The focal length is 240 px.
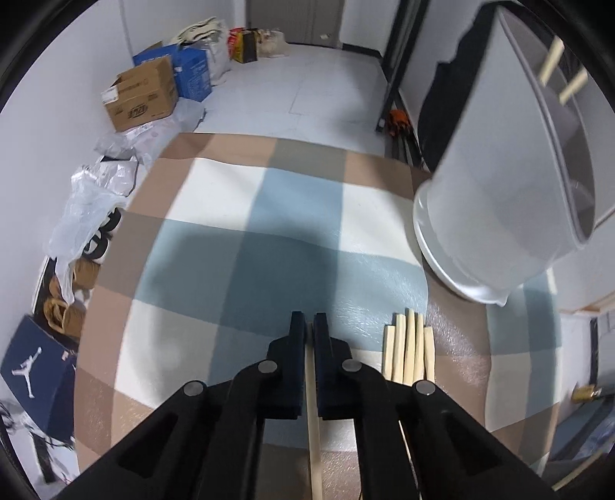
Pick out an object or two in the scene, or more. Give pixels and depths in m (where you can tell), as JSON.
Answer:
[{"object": "dark blue shoe box", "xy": [37, 375]}, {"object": "grey divided utensil holder", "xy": [496, 200], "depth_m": 0.082}, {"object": "checked tablecloth", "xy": [215, 246], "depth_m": 0.143}]

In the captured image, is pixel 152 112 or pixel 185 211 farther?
pixel 152 112

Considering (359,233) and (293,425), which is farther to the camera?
(359,233)

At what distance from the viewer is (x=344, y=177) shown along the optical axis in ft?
0.585

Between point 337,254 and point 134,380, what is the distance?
0.152 m

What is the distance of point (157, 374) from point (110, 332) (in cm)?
4.5

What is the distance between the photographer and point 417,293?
142mm

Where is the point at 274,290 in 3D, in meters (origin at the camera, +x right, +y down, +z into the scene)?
(-0.018, 0.016, 0.136)

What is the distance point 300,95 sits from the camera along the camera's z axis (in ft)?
3.131

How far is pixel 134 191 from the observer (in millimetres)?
639

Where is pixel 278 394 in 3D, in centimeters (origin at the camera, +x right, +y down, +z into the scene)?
(-0.9, 4.1, 6.5)

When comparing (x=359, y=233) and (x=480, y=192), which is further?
(x=359, y=233)

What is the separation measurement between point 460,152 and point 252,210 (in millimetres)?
136

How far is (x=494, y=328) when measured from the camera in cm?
13.5

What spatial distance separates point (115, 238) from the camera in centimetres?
13.6

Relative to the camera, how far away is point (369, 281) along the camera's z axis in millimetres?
143

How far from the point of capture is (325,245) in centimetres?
15.1

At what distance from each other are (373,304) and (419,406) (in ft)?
0.281
